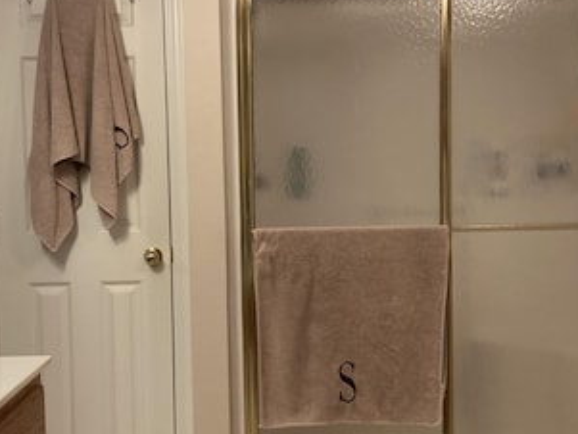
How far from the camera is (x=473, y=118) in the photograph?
291 centimetres

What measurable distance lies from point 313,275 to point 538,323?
2.59ft

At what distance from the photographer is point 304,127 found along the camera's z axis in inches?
115

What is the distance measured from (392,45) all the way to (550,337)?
112 centimetres

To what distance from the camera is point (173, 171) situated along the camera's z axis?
3014 mm

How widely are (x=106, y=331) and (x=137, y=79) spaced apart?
0.87m

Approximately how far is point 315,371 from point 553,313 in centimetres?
83

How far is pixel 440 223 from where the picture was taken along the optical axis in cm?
293

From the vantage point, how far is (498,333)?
9.72 ft

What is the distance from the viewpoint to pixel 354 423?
292 cm

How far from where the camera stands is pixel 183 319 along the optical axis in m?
3.05

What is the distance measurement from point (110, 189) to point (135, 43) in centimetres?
50

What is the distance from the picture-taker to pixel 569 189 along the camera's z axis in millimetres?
2927

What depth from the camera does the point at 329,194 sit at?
2.91 meters

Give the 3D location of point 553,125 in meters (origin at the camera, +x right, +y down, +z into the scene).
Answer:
(0.89, -0.30, 2.91)

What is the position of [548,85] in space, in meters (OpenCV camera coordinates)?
(0.86, -0.44, 2.90)

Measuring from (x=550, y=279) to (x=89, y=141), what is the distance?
1.61m

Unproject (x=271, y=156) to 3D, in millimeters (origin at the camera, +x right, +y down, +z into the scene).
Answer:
(-56, -199, 2913)
